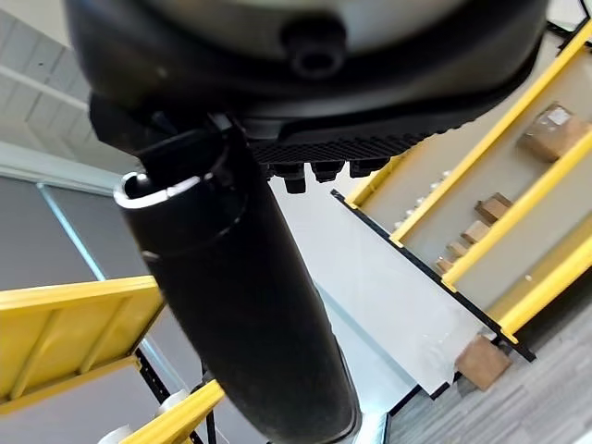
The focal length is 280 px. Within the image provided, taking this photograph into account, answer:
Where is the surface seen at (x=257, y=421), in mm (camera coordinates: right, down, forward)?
(-11, 53, 77)

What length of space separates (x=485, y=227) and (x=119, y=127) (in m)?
1.82

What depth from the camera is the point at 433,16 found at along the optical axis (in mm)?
43

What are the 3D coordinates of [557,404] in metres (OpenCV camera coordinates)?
(1.024, 0.689, 1.078)

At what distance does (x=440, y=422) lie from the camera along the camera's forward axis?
1.61 metres

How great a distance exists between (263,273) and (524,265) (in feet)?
7.05

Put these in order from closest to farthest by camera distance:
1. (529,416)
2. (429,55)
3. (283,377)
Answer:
(429,55) → (283,377) → (529,416)

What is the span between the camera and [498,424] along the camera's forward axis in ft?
4.11

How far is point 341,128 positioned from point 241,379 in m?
0.07

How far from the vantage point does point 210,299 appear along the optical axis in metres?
0.07

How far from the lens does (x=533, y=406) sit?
1.17 metres

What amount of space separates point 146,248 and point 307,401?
5.9 centimetres

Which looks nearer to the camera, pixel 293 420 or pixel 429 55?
pixel 429 55

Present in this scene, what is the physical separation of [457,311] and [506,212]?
0.66 meters

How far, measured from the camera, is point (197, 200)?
5.8 cm

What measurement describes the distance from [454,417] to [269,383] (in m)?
1.99

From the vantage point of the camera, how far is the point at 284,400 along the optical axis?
0.07 metres

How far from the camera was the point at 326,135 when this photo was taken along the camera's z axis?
64 millimetres

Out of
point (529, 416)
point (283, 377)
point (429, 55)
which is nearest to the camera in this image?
point (429, 55)

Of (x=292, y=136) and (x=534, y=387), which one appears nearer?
(x=292, y=136)

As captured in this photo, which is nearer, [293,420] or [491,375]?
[293,420]

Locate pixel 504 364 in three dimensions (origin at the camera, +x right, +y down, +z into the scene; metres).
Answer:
(1.080, 0.703, 1.449)

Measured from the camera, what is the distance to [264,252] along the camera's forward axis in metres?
0.07
